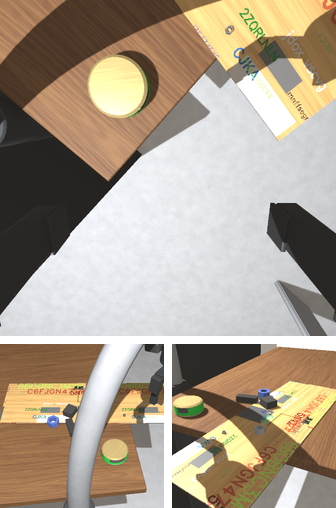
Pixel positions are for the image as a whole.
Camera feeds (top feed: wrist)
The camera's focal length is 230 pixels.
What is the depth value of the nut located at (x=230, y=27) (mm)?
322 mm
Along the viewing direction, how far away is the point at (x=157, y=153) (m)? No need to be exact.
1.29 m
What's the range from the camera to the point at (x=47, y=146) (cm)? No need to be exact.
65 cm
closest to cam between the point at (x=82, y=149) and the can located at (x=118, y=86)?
the can located at (x=118, y=86)
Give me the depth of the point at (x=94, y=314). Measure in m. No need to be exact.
1.58 m
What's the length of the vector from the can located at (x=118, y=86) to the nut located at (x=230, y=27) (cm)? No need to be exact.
18 cm
